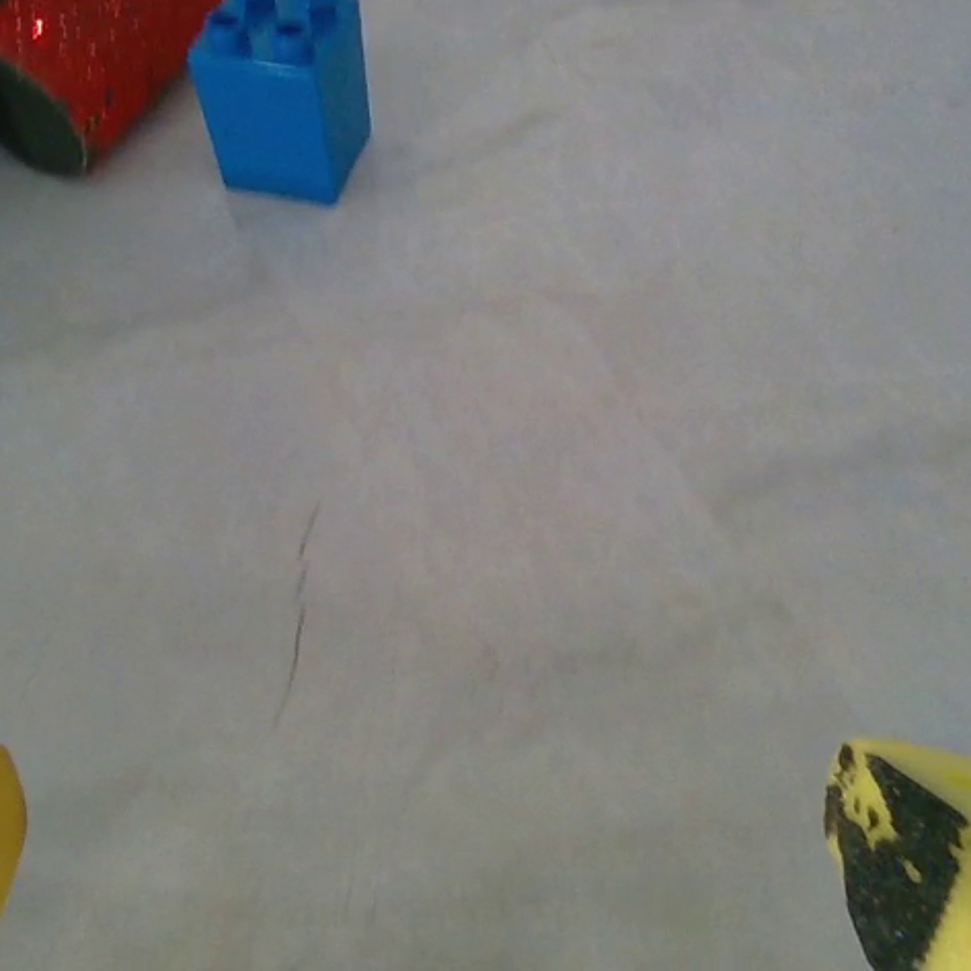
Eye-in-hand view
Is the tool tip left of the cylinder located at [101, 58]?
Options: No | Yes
No
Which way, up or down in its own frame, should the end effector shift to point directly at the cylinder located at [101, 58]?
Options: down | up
up
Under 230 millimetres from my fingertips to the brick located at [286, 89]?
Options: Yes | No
Yes
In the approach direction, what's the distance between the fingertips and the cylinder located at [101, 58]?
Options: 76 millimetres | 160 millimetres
160 millimetres
